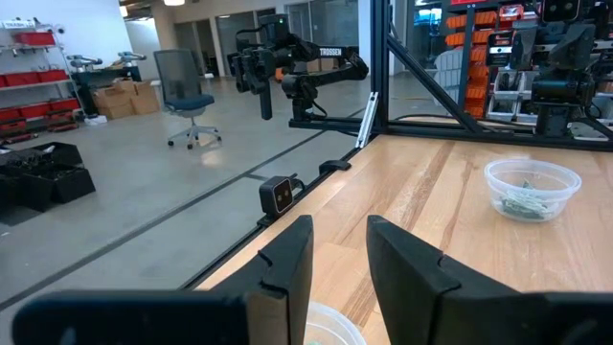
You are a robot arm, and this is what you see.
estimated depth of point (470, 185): 50 cm
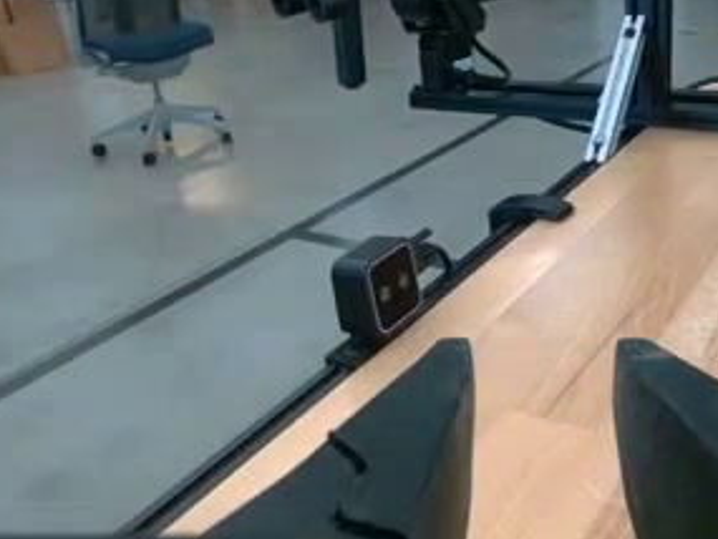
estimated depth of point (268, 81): 487 cm
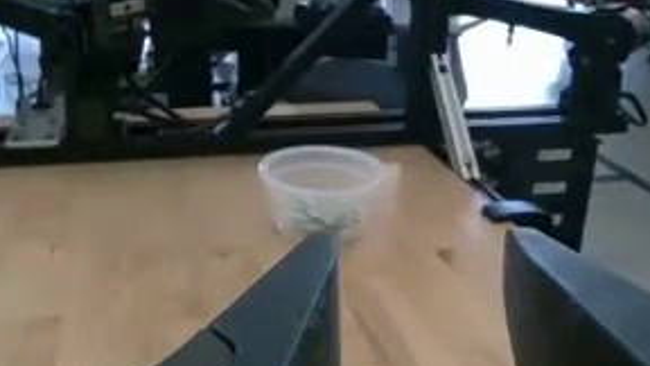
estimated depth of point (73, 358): 45 cm
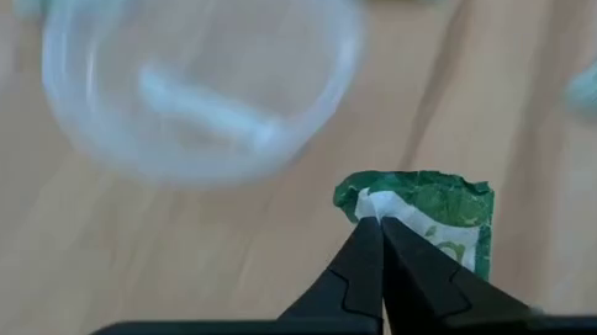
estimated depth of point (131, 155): 19 cm
